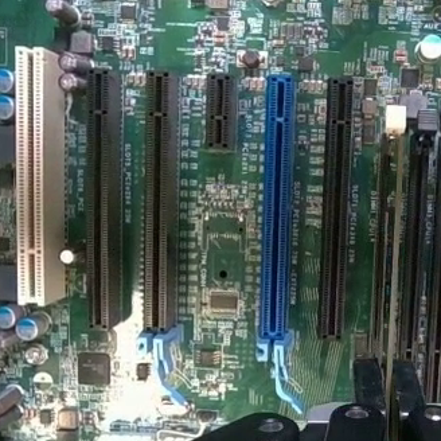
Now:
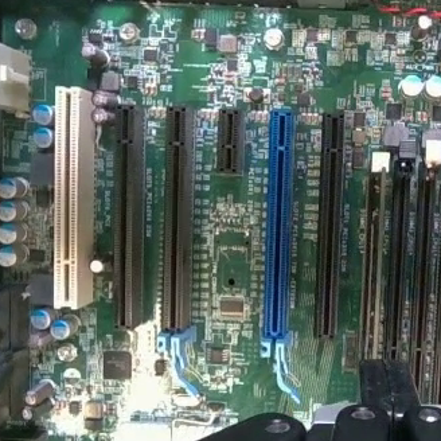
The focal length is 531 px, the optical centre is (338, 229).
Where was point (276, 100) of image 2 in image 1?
[274, 64]
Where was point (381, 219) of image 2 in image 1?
[397, 202]
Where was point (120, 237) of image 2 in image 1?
[94, 222]
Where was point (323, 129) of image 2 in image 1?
[328, 98]
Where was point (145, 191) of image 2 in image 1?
[124, 170]
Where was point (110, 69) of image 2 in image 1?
[82, 28]
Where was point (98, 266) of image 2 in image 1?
[69, 257]
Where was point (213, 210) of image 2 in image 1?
[201, 192]
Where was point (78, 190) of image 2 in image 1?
[44, 168]
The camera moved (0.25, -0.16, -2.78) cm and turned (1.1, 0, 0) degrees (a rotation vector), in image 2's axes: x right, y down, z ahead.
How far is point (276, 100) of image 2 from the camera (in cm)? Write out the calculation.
In image 1: (274, 64)
Lens distortion: small
With the camera's turn undone = (274, 64) rotated by (-1.1, 0, 0) degrees = (274, 75)
Parallax in y = 75 − 100 = -25 px
Pixels from centre = 75 − 229 = -154 px
Depth = (focal length × move down − pixels from centre × move ahead) ÷ parallax = (531 × (-0.16) − (-154) × (-2.78)) ÷ (-25) = (-84.96 − 428.12) ÷ (-25) = -513.08 ÷ (-25) = 20.5 cm
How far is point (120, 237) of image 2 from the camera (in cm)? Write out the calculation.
In image 1: (94, 222)
Lens distortion: small
With the camera's turn undone = (94, 222) rotated by (-1.1, 0, 0) degrees = (94, 232)
Parallax in x = 94 − 120 = -26 px
Pixels from centre = 94 − 338 = -244 px
Depth = (focal length × move right − pixels from centre × move ahead) ÷ parallax = (531 × 0.25 − (-244) × (-2.78)) ÷ (-26) = (132.75 − 678.32) ÷ (-26) = -545.57 ÷ (-26) = 21.0 cm
